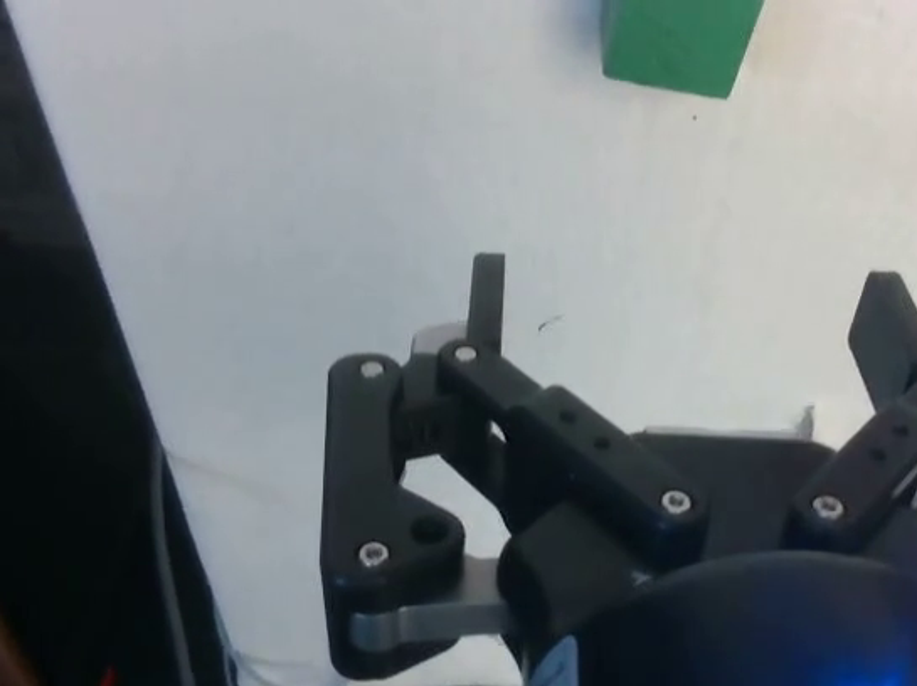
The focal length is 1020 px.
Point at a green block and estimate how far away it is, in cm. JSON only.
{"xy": [680, 44], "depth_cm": 37.6}
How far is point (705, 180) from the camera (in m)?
0.470
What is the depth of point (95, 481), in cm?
128.9
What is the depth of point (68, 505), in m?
1.270
